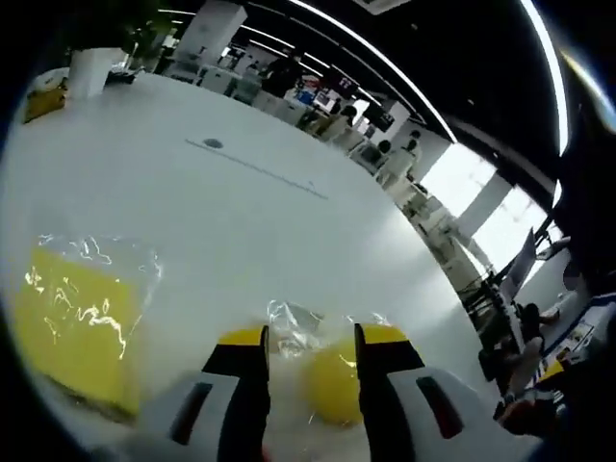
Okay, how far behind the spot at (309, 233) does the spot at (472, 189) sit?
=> 341.8 centimetres.
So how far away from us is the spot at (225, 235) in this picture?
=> 19.3 centimetres.
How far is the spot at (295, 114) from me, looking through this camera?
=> 265.7 centimetres.
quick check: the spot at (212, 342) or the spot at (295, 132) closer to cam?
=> The spot at (212, 342).
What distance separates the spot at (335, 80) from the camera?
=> 256.7 centimetres.
